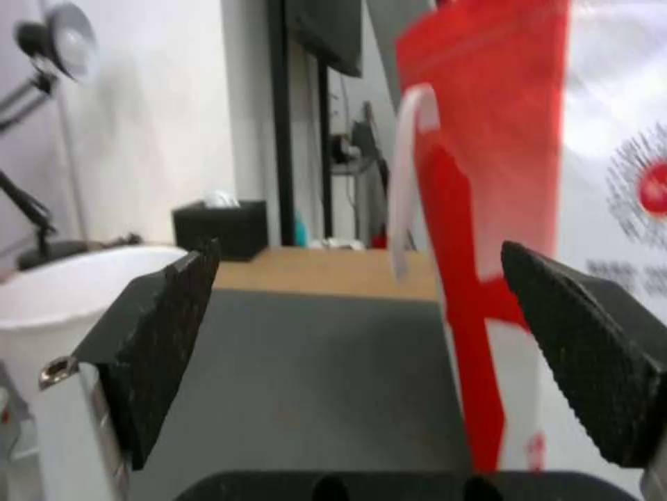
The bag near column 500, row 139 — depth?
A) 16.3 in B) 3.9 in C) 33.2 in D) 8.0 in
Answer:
D)
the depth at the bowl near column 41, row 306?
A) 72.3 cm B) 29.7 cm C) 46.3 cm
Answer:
C)
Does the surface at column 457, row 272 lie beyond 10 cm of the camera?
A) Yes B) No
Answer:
A)
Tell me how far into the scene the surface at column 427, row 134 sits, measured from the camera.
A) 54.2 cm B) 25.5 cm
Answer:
B)
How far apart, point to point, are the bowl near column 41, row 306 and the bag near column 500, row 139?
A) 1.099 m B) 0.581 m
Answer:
B)
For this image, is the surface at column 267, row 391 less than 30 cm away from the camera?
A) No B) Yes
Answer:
A)
